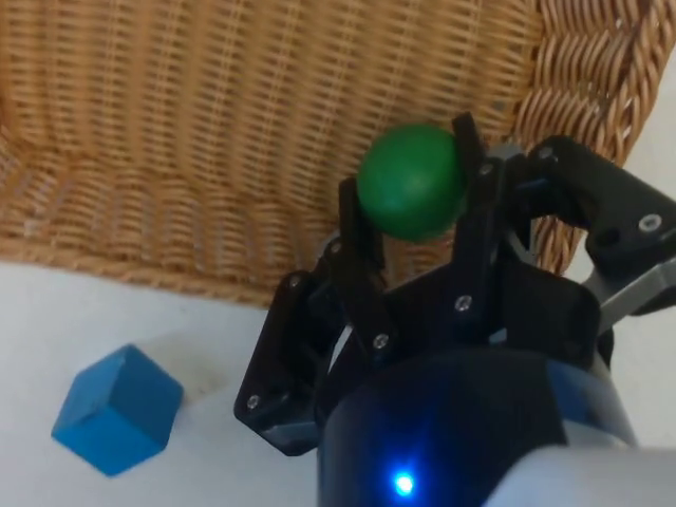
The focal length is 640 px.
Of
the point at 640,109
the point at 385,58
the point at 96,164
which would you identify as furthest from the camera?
the point at 96,164

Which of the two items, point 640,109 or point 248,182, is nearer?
point 640,109

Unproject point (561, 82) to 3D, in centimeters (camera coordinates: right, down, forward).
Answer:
(9.6, -7.9, 28.0)

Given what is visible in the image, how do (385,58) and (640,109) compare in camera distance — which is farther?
(385,58)

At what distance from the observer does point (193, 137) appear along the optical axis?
0.310 m

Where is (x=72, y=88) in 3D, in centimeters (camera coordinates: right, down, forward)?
(-12.3, -8.1, 29.7)

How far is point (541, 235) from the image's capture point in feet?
0.955

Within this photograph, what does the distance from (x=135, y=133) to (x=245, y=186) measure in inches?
2.26

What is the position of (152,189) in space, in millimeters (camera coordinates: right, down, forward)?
(-93, -37, 318)

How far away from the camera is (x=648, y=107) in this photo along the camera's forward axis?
251 millimetres

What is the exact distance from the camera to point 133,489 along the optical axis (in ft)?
1.620

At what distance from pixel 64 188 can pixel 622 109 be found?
0.249 meters

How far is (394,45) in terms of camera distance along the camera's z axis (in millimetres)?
284

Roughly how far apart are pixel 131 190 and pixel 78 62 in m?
0.062

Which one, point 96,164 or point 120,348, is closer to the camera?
point 96,164

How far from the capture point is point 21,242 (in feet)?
0.942

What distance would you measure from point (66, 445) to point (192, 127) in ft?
0.693

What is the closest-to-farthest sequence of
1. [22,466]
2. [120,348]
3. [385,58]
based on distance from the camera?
[385,58]
[120,348]
[22,466]

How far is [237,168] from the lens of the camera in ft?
1.046

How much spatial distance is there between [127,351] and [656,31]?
32.8 cm

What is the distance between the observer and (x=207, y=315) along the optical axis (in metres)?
0.392

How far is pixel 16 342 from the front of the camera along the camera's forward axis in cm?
40.6

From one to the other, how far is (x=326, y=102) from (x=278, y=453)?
27.4 cm
